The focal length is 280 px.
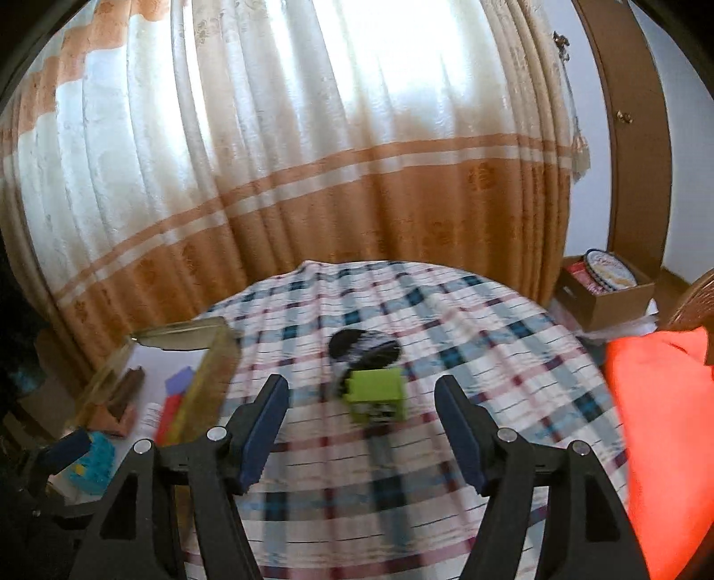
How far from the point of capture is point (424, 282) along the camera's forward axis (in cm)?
35.2

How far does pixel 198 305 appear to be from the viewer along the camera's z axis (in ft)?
2.03

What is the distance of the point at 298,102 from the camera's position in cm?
43.6

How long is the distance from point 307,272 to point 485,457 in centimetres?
41.6

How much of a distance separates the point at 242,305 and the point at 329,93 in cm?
43.1

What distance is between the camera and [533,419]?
6.26 inches

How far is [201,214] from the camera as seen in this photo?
0.56m

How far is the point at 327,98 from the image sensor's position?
16.43 inches

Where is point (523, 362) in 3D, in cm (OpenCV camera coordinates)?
(14.2, 4.8, 20.4)

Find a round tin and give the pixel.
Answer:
(611, 269)

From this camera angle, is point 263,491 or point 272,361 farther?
point 272,361

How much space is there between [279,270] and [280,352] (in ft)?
1.21

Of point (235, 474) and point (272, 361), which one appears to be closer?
point (235, 474)

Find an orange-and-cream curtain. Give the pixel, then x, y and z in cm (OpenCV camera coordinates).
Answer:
[313, 201], at (-10.0, -22.5, 54.6)

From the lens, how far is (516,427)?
0.527ft

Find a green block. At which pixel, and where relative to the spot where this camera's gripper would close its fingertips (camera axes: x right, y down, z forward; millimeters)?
[377,393], offset (12, 26, 63)

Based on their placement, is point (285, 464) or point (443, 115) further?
point (443, 115)

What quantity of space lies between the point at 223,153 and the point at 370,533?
26.33 inches

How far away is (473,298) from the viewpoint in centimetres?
29.9

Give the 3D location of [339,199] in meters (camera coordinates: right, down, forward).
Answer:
(-0.043, -0.224, 0.538)
